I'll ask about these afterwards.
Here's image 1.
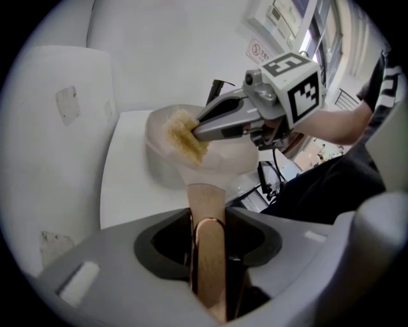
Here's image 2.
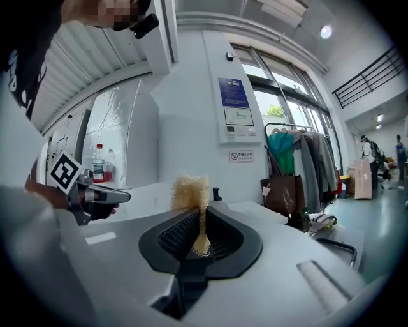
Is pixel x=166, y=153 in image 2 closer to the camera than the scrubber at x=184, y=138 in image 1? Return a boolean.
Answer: false
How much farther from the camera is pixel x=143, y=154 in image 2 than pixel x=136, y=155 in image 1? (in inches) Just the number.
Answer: 13.8
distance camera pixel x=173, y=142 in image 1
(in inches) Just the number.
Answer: 4.7
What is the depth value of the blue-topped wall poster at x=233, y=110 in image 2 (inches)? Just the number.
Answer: 34.6
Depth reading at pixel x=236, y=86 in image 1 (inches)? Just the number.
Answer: 17.0
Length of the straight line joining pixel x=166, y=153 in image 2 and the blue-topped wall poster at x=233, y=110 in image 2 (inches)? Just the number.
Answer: 30.2
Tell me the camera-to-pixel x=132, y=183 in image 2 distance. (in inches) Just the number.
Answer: 16.3
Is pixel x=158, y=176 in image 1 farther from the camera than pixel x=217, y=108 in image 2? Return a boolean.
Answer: false
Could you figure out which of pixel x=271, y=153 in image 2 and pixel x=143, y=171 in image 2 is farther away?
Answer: pixel x=271, y=153 in image 2
